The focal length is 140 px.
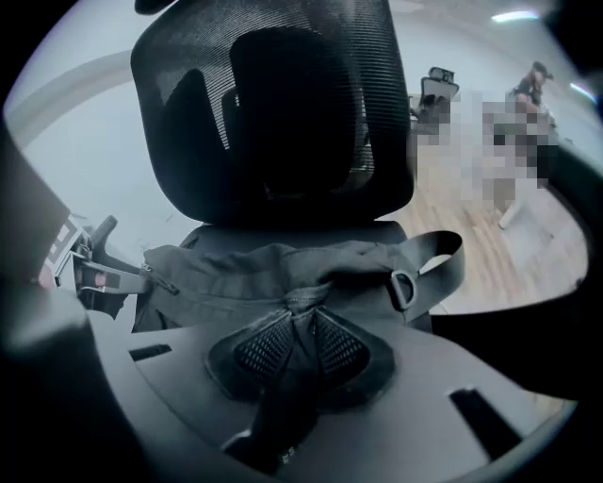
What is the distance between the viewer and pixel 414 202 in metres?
0.771

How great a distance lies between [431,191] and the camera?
0.816 meters

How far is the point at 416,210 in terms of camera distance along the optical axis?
72.5cm

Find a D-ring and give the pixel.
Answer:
(404,285)

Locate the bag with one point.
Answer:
(254, 270)

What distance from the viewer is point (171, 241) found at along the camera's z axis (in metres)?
0.787
